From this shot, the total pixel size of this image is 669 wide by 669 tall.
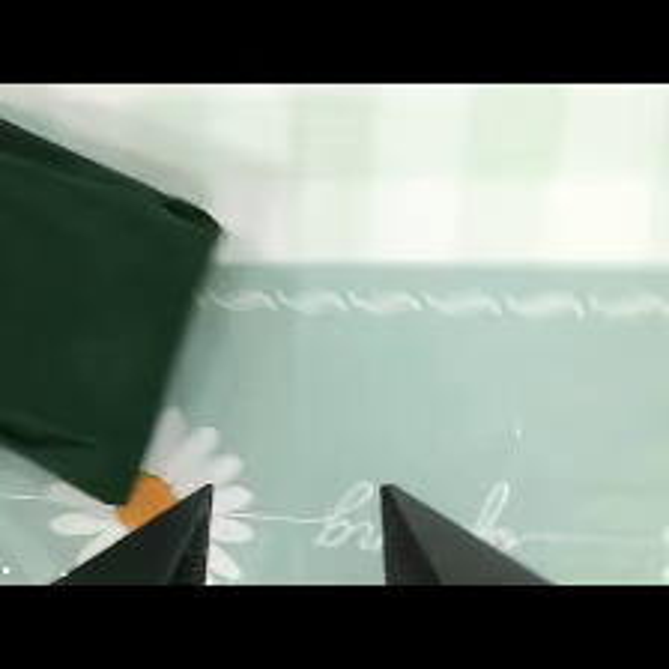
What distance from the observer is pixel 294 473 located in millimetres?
367

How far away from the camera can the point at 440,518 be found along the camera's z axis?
0.553ft

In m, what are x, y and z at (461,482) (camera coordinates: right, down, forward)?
(0.087, 0.056, 0.346)

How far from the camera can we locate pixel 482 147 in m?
0.31

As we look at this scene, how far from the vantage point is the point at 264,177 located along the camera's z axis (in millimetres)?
334

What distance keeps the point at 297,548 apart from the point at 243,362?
108 mm

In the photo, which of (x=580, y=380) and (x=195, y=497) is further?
(x=580, y=380)

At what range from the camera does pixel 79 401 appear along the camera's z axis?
0.36 meters

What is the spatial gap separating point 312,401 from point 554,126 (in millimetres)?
170

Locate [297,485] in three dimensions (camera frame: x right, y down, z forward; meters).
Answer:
(0.004, 0.061, 0.369)

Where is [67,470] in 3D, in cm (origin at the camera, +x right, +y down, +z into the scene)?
(-12.4, 5.5, 38.0)

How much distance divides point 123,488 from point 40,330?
0.10m

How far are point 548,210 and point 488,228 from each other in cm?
2.6

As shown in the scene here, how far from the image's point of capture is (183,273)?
33.9 cm

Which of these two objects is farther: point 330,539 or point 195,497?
point 330,539

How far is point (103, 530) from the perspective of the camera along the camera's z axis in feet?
1.32

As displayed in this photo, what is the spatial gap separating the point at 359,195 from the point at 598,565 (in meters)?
0.22

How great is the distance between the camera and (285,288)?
0.34 metres

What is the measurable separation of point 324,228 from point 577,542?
0.20 metres

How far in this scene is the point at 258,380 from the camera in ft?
1.18
